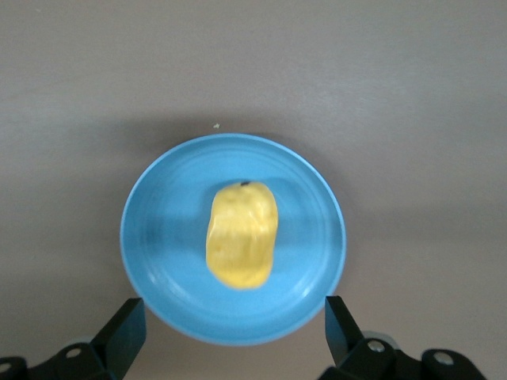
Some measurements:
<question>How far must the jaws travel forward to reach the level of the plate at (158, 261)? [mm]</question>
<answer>124</answer>
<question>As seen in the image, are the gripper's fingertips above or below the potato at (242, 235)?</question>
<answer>Below.</answer>
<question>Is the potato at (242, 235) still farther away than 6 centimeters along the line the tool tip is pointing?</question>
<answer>Yes.</answer>
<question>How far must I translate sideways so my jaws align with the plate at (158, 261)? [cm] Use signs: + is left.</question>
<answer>7.9</answer>
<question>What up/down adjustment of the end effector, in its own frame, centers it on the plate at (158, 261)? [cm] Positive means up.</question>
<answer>-2.1</answer>
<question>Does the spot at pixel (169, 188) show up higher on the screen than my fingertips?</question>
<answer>Yes.</answer>
